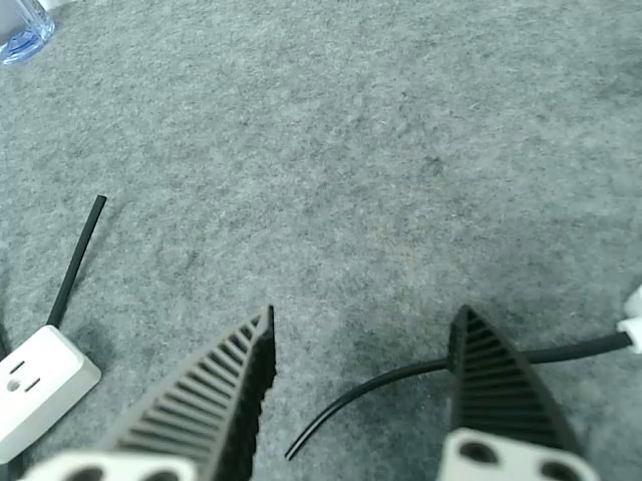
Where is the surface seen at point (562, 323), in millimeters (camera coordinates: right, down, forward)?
(92, 31, 172)

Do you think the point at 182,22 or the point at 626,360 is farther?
the point at 182,22

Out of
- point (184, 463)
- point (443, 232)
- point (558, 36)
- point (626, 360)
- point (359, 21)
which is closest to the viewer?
point (184, 463)

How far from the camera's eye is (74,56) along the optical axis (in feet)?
1.128

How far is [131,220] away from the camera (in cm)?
24.5

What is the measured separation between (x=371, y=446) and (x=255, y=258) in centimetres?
9.8

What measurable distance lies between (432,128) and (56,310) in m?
0.208

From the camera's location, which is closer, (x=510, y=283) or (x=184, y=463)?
(x=184, y=463)

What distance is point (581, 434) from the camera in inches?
5.99

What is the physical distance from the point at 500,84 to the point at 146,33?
0.842 ft

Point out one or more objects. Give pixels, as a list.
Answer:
- black cord [381,381]

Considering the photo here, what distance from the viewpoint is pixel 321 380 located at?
0.590ft

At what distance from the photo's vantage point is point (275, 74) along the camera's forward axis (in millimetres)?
285

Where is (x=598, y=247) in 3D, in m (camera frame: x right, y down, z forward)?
(0.113, 0.002, 0.184)

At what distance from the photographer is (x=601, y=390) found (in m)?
0.158

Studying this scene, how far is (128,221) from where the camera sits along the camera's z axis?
0.805 feet

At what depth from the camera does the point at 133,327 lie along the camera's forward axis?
0.691 feet

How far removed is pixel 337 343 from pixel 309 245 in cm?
5.0
